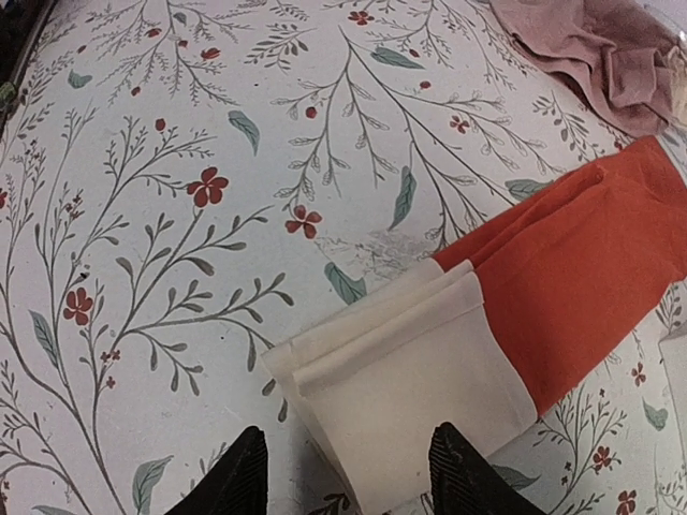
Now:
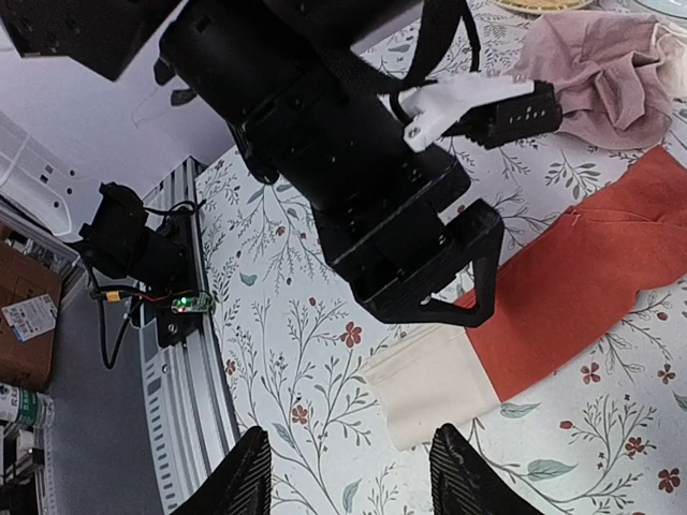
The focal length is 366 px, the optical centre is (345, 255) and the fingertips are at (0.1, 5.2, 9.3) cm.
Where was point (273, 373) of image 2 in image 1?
[56, 223]
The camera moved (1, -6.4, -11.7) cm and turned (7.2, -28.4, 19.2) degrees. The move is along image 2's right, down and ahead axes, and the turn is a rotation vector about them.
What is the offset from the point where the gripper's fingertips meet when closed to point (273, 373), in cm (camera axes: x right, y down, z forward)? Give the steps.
Match in image 1: (56, 223)
Lens distortion: noticeable, but triangulation still works here
Corrected for the turn = (56, 223) rotated by (-7.2, 28.4, -19.2) degrees = (289, 322)
Disparity in y = 322 - 373 = -51 px
Pixels from centre = 322 - 255 = 67 px
Depth = (focal length · move down - pixels from centre · move ahead) / disparity = (366 · (-6.4) - 67 · (-11.7)) / (-51) = (-2342.4 - (-783.9)) / (-51) = -1558.5 / (-51) = 30.6 cm
Right of the camera ≈ -6.3 cm
Down from the camera ≈ 10.4 cm
From the fingertips = (right, down, depth) - fingertips = (-6.3, 10.4, 30.6) - (0.1, 5.2, 9.3) = (-6.4, 5.2, 21.3) cm
Between the fingers? no
